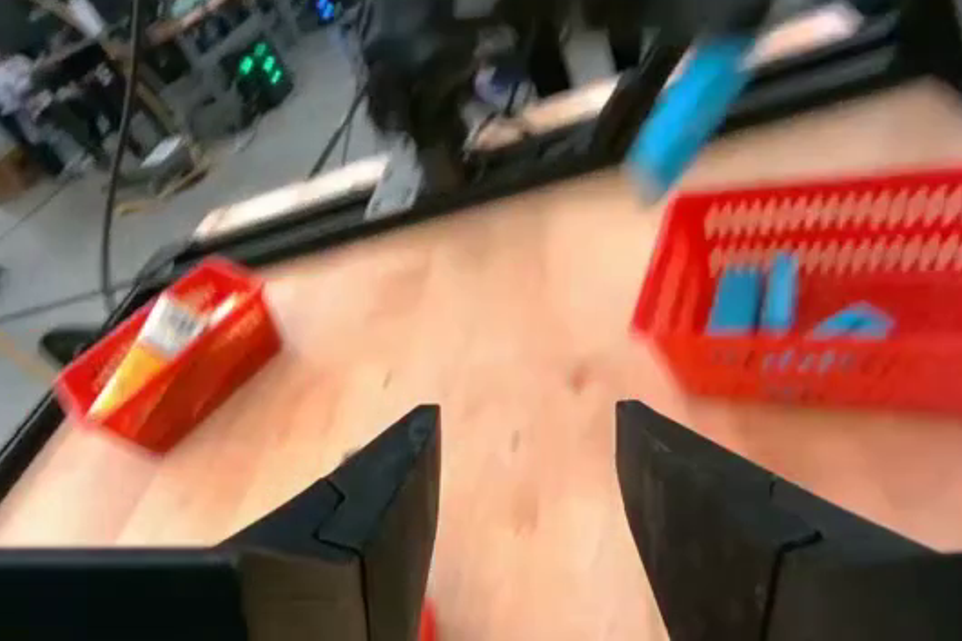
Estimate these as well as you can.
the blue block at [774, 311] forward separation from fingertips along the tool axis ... 17.6 centimeters.
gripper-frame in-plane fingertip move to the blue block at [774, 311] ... Right: 13.9 centimeters and down: 3.9 centimeters.
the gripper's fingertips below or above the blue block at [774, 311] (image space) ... Below.
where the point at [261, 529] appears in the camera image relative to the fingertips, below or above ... Below.
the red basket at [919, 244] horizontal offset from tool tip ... Right: 20.7 centimeters.
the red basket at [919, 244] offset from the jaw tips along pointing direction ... 18.1 centimeters.
